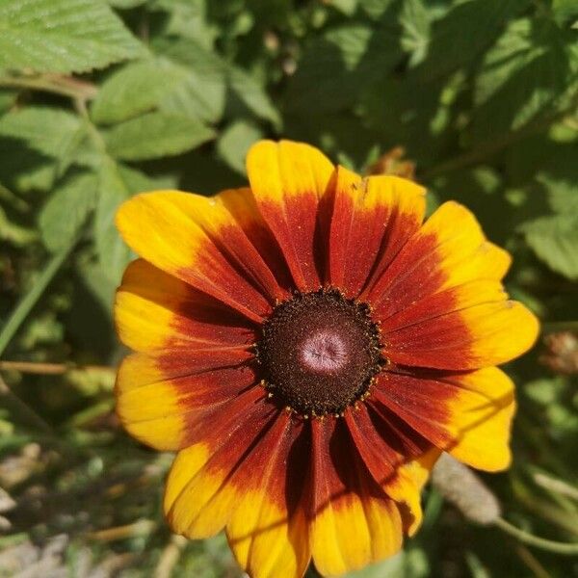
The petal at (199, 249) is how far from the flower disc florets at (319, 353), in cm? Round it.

3 centimeters.

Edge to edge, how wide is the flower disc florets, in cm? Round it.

2 centimeters.

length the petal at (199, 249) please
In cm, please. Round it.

3 centimeters.

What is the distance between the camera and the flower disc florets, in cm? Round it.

22 centimeters.

